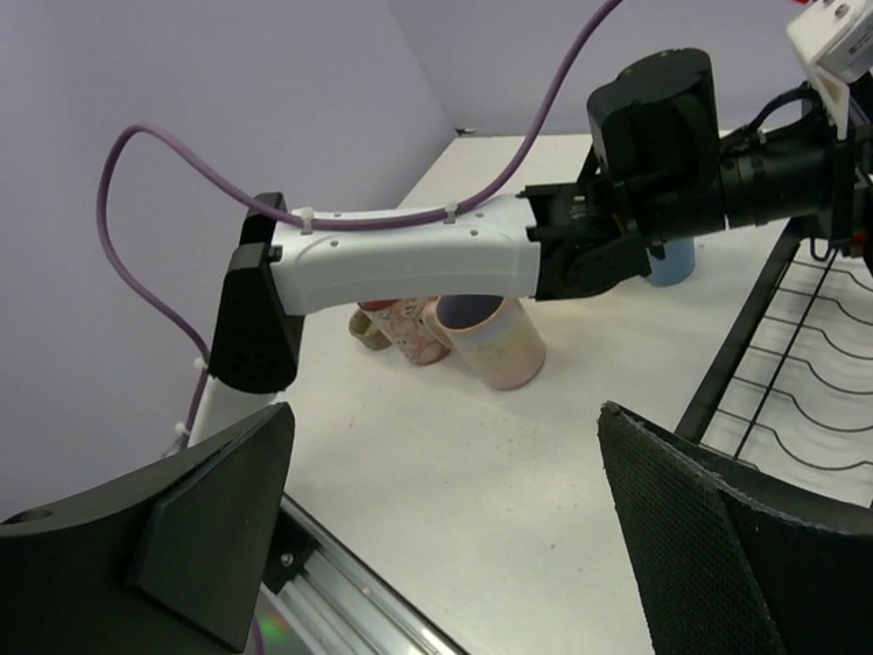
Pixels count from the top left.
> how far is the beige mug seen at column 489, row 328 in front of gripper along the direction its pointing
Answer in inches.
Approximately 10.5 in
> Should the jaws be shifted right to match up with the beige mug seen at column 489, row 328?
Yes
